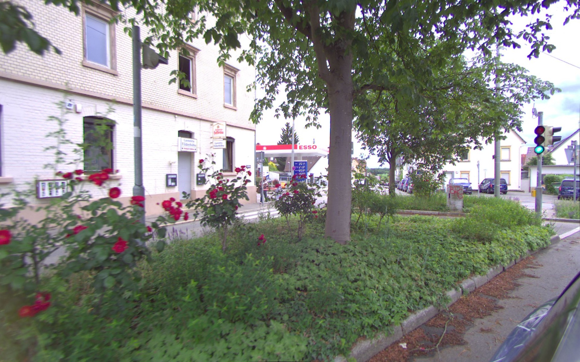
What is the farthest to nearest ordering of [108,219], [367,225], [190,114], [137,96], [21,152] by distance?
1. [190,114]
2. [108,219]
3. [21,152]
4. [367,225]
5. [137,96]

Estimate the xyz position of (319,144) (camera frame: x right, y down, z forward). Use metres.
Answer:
(4.15, -3.95, 37.33)

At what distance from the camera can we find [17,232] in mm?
8059

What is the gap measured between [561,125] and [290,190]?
8.56m

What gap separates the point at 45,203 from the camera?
871 centimetres

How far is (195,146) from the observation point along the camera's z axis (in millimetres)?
13802

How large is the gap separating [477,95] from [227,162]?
512 inches

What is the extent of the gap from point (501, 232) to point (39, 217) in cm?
1146

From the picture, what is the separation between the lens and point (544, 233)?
6.32 m

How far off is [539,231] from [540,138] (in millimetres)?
4133

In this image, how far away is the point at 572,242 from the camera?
6.93 meters

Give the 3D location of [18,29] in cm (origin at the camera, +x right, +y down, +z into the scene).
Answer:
(-144, -77, 162)

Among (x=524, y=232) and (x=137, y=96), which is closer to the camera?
(x=137, y=96)

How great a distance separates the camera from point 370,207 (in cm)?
603

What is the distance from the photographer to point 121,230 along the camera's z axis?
353 inches

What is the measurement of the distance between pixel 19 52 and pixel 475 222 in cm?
743

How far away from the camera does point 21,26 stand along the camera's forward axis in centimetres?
148

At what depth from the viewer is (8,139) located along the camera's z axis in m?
7.96

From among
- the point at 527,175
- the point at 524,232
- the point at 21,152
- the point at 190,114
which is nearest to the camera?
the point at 524,232

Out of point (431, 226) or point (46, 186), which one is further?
point (46, 186)

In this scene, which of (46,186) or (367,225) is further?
(46,186)

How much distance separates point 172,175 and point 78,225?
13.3 ft

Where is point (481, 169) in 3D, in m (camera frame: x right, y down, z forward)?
(25.48, -0.94, 39.19)
